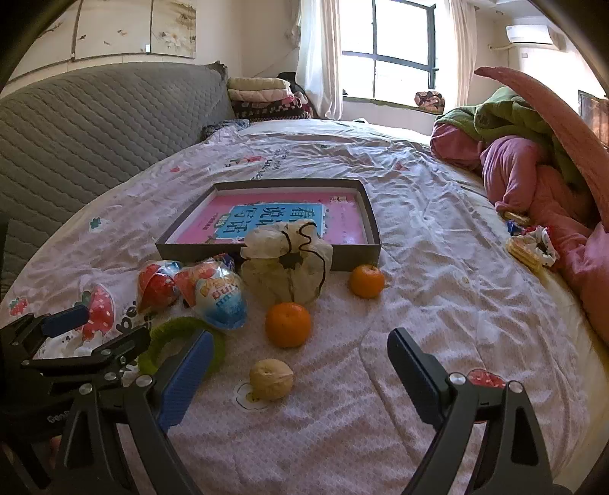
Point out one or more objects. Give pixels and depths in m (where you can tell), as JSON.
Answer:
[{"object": "grey shallow box", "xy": [349, 257], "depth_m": 0.270}, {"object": "crumpled pale bag", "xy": [286, 263], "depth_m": 0.225}, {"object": "fuzzy green ring", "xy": [179, 328]}, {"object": "walnut", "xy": [271, 379], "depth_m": 0.156}]

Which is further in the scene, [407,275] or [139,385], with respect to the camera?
[407,275]

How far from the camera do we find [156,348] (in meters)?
0.177

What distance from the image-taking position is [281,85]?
1.496 m

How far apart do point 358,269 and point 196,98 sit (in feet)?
5.007

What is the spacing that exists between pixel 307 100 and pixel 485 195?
2.236m

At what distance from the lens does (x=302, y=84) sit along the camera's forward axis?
202.2cm

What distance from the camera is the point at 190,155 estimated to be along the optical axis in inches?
29.26

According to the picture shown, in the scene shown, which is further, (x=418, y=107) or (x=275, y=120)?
(x=418, y=107)

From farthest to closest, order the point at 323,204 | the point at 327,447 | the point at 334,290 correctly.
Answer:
the point at 323,204, the point at 334,290, the point at 327,447

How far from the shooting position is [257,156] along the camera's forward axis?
0.667 m

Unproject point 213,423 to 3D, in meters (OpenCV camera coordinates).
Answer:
(-0.069, 0.122, 0.143)

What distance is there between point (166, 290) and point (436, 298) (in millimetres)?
300

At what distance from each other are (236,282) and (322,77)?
8.956 ft

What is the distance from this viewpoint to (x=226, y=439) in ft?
0.436

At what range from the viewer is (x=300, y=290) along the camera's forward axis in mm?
220

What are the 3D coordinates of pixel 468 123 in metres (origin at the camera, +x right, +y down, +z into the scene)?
(0.668, -0.574, 0.628)

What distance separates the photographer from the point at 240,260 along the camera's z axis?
0.281 metres
